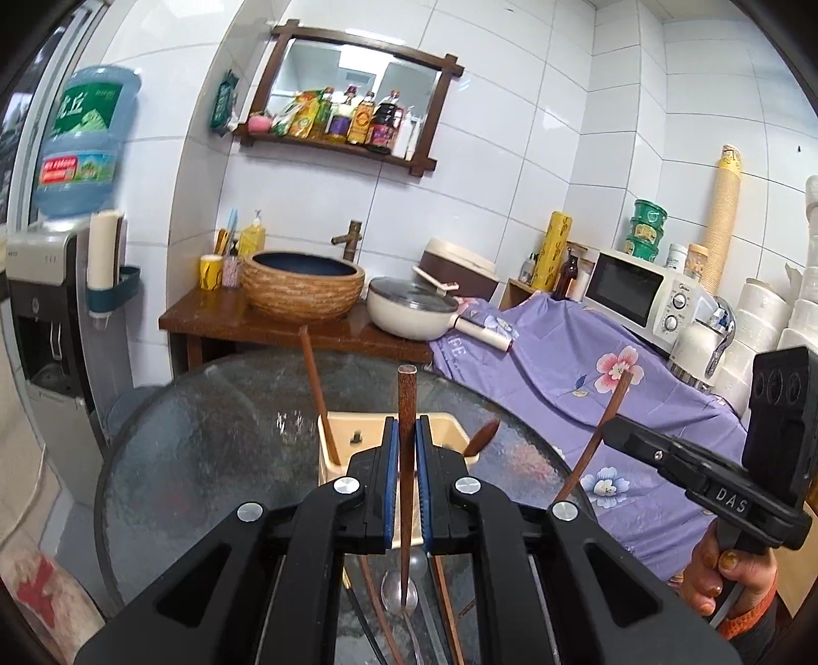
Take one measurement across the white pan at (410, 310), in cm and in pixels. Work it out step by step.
Physical span ≈ 41.4 cm
Edges: (367, 298), (503, 335)
Apparent span = √((503 − 367)² + (335 − 298)²) = 141 px
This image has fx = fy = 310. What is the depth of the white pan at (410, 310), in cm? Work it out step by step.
Distance from the camera = focal length × physical span / apparent span = 310 × 41.4 / 141 = 91.0 cm
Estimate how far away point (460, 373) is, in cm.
91.1
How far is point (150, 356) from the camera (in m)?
0.731
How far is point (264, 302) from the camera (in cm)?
79.0
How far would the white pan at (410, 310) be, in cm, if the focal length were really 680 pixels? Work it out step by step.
Distance from the camera = focal length × physical span / apparent span = 680 × 41.4 / 141 = 199.7 cm
